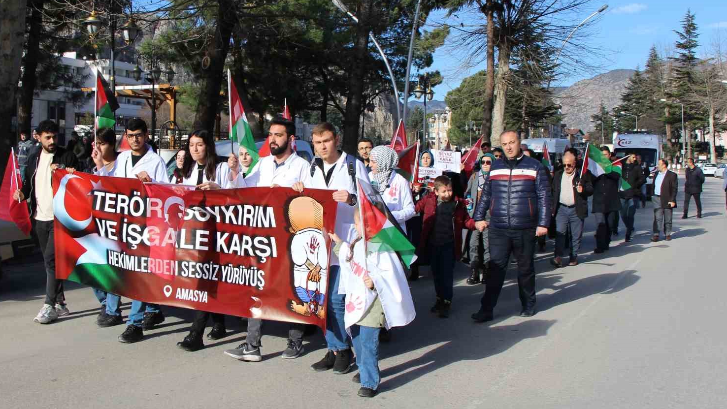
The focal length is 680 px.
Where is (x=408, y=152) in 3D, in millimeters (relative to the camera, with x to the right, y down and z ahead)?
(614, -719, 9341)

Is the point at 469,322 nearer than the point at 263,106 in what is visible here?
Yes

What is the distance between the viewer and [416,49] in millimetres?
31595

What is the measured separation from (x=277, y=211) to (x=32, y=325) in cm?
302

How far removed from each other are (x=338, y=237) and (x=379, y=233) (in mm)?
468

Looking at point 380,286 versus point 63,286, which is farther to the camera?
point 63,286

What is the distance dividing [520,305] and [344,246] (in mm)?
3599

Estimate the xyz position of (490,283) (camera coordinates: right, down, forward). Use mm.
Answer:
(1307, 812, 6966)

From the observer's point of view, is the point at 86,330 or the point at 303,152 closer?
the point at 86,330

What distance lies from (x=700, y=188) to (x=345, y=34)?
11.6 m

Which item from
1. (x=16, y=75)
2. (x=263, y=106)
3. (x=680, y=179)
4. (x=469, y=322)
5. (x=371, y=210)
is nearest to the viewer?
(x=371, y=210)

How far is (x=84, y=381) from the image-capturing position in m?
4.99

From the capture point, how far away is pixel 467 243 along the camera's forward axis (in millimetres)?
10171

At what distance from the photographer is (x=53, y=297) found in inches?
267

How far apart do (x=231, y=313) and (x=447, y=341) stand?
200 cm

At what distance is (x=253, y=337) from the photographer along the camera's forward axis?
5588 millimetres

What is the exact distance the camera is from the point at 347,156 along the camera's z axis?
530 centimetres

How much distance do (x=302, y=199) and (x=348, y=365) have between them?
135 cm

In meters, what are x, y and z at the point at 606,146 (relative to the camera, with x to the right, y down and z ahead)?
(5.78, -1.39, 16.10)

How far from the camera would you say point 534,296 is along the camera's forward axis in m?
7.23

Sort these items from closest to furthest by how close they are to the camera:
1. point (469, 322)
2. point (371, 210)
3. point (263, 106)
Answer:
point (371, 210)
point (469, 322)
point (263, 106)

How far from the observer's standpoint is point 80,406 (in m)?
4.48

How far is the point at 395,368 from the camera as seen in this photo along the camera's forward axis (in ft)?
17.9
